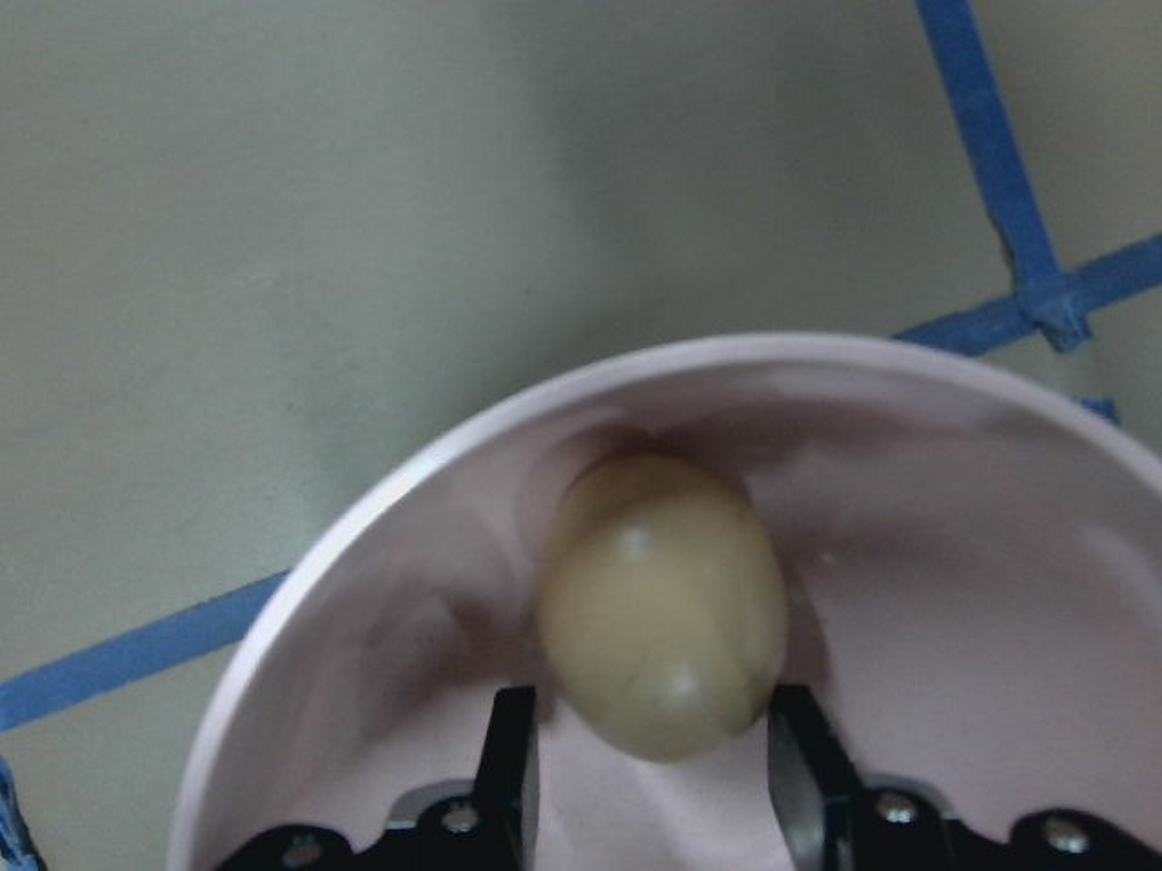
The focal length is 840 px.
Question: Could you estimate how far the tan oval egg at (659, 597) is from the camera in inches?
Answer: 5.5

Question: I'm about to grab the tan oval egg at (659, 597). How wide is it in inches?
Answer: 1.7

